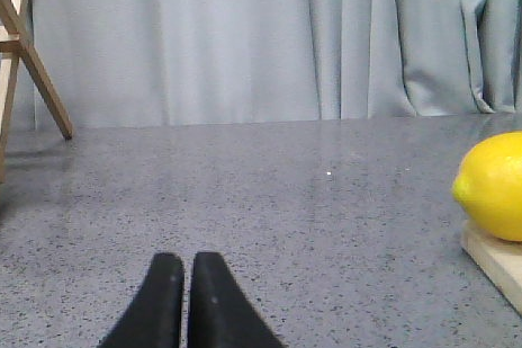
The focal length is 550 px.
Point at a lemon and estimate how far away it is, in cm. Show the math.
Location: (501, 181)
Edges: (500, 134), (500, 238)
Apparent size = 238 - 134 = 104 px
Actual size ≈ 6.0 cm
Depth = focal length × actual size / apparent size = 550 × 6.0 / 104 = 31.7 cm
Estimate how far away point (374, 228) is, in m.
0.404
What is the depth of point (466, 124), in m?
0.649
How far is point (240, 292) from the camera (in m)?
0.097
